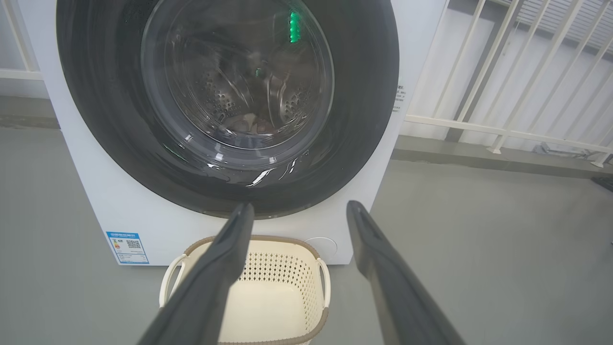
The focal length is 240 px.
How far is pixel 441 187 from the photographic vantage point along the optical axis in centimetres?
107.9

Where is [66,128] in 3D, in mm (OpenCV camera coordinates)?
(-373, -61, 351)

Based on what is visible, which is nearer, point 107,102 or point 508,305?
point 107,102

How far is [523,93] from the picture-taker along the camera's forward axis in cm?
132.3

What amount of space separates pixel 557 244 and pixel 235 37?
125.1 cm

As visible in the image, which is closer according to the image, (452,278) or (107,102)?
(107,102)

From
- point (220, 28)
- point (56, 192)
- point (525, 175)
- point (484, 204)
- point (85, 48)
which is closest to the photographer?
point (85, 48)

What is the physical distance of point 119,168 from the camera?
39.9 cm

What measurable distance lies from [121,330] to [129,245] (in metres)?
0.166

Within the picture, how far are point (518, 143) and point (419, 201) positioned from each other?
1106 mm

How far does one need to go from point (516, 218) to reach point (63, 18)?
4.533ft

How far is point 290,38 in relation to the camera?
34.1 cm

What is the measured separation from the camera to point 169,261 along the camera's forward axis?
0.547m

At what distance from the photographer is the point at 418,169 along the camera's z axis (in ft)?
3.957

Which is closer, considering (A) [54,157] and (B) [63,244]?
(B) [63,244]

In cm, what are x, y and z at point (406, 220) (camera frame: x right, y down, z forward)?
(36.1, 19.3, 84.3)

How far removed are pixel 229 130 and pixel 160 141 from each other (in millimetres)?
112

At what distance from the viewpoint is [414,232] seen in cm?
79.4

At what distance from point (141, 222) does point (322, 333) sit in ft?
1.435

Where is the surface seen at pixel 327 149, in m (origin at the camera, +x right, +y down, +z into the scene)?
(0.036, -0.030, 0.398)

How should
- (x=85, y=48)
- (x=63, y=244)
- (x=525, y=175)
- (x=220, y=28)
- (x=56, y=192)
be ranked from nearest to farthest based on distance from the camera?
(x=85, y=48) < (x=220, y=28) < (x=63, y=244) < (x=56, y=192) < (x=525, y=175)

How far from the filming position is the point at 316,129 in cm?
40.8

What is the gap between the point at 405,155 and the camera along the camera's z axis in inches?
52.53
